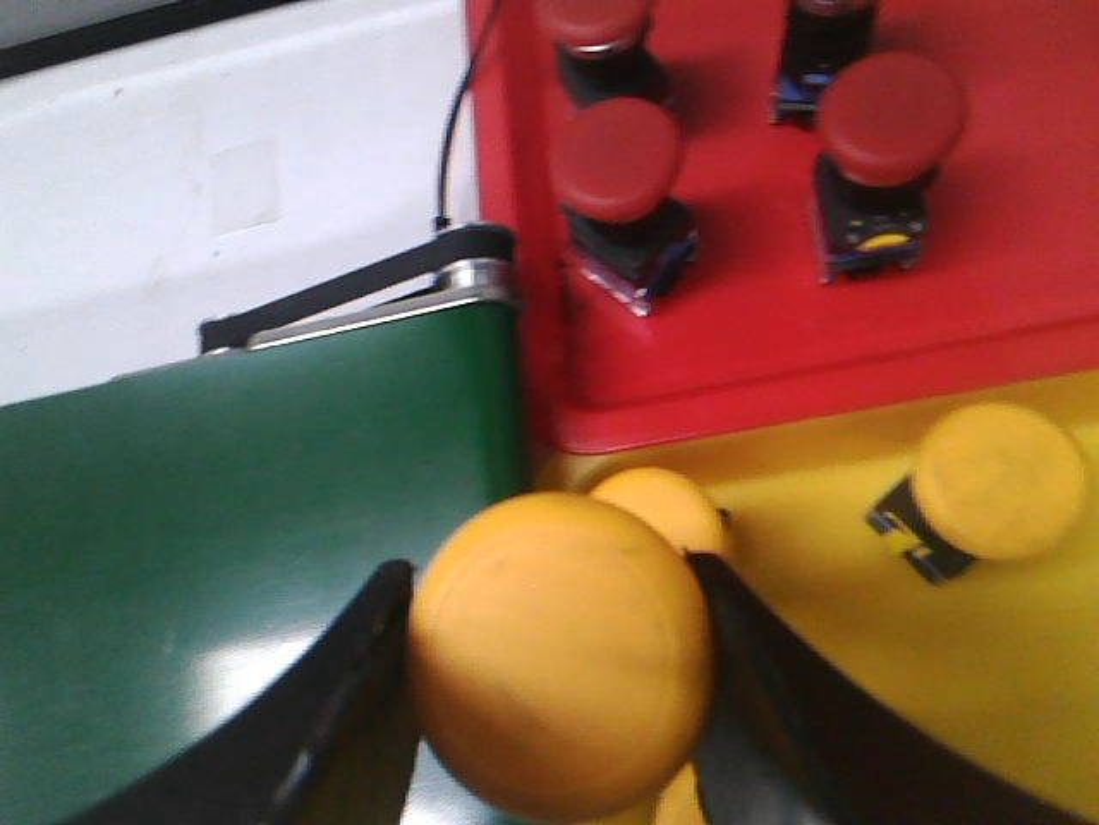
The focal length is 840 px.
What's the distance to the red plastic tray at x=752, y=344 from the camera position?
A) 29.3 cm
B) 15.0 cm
A
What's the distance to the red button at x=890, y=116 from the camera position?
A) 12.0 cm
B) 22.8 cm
B
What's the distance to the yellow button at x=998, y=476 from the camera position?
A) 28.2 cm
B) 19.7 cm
B
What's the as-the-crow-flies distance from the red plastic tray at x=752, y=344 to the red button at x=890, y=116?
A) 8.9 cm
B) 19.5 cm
A
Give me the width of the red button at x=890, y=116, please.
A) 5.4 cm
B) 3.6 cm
B
